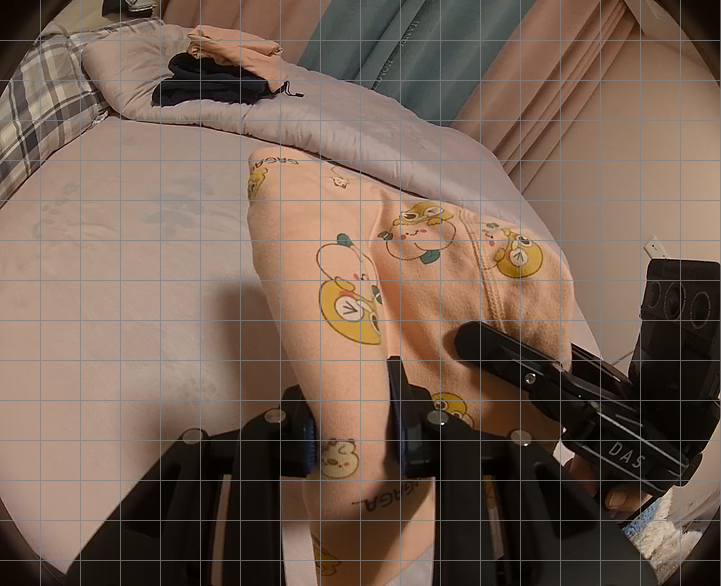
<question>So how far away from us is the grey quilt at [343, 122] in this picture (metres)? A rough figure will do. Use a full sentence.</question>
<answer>The grey quilt at [343, 122] has a depth from the camera of 0.55 m.</answer>
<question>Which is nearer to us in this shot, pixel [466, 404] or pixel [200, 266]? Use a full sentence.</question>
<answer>When pixel [466, 404] and pixel [200, 266] are compared by distance to the camera, the closer is pixel [466, 404].</answer>
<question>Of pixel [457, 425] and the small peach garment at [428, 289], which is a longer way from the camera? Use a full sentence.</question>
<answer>Of pixel [457, 425] and the small peach garment at [428, 289], the more distant from the viewpoint is the small peach garment at [428, 289].</answer>
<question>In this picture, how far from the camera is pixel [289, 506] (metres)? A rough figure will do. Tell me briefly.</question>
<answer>From the lens, pixel [289, 506] is about 0.17 m away.</answer>
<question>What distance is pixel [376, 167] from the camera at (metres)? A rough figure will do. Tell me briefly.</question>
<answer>The range from the camera to pixel [376, 167] is 0.56 m.</answer>
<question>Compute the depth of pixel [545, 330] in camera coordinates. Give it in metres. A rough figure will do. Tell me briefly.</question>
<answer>Pixel [545, 330] lies at roughly 0.11 m from the camera.</answer>
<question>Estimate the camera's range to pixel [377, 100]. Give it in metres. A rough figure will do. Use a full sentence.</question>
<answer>By my estimate, pixel [377, 100] is 0.91 m from the camera.</answer>
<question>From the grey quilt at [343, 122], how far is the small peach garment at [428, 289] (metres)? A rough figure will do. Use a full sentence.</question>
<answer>Measured point to point, the grey quilt at [343, 122] and the small peach garment at [428, 289] are 0.59 m apart.</answer>
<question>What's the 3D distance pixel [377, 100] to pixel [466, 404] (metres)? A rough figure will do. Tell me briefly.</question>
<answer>The distance of pixel [377, 100] from pixel [466, 404] is about 1.15 m.</answer>
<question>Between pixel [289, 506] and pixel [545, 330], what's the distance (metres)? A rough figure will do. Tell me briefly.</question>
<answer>Straight-line distance, pixel [289, 506] to pixel [545, 330]: 0.22 m.</answer>
